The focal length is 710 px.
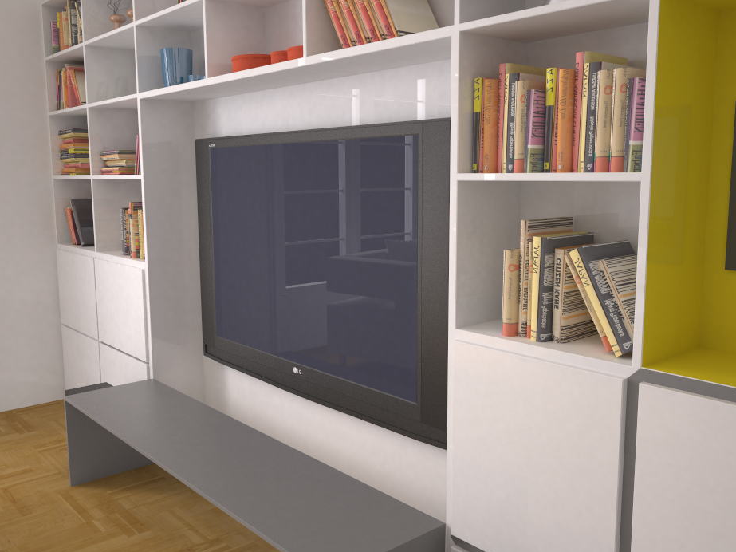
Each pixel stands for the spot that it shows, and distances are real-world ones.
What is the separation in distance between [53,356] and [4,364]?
30cm

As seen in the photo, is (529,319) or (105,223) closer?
(529,319)

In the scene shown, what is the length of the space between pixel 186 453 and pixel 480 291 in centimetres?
129

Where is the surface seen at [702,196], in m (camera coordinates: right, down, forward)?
(0.79, -0.19, 1.68)

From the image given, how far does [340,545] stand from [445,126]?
1264mm

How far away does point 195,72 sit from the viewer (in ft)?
11.4

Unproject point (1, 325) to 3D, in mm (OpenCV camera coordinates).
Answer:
(-2245, 305, 4290)

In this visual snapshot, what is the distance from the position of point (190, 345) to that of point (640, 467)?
2580mm

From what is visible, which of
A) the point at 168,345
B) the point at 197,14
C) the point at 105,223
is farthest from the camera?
the point at 105,223

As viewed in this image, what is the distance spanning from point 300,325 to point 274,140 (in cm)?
76

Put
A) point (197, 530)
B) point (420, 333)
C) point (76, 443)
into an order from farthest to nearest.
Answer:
point (76, 443) → point (197, 530) → point (420, 333)

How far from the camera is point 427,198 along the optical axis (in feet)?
7.45

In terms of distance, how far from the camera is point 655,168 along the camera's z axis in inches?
59.6

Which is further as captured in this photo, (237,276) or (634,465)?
(237,276)

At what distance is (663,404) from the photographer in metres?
1.51

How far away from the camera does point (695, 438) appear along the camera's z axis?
1470mm

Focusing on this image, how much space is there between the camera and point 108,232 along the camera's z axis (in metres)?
3.98

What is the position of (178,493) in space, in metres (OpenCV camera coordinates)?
(-0.87, 1.00, 3.23)

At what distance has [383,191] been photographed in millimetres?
2421

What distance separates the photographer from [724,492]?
56.6 inches

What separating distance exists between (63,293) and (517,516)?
348 cm

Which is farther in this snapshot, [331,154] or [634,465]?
[331,154]

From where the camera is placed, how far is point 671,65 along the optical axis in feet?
4.96
